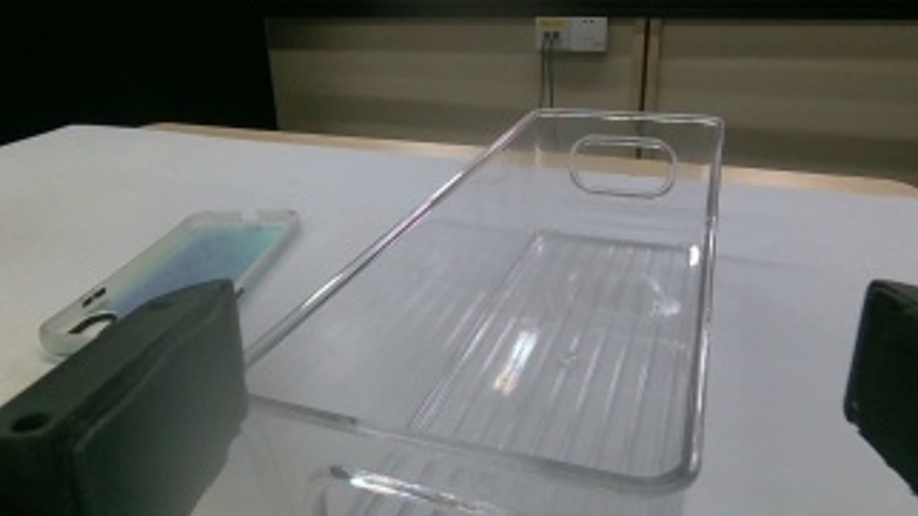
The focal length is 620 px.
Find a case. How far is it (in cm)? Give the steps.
Pixel: (175, 272)
Edges: (49, 316), (297, 223)
Size in the image = sqrt((297 - 49)^2 + (316 - 223)^2) = 265 px
Real size ≈ 13.7 cm
Depth = focal length * real size / size in the image = 620 * 13.7 / 265 = 32.1 cm
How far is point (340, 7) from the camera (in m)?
1.607
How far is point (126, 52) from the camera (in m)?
1.391
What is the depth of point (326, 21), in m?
1.638
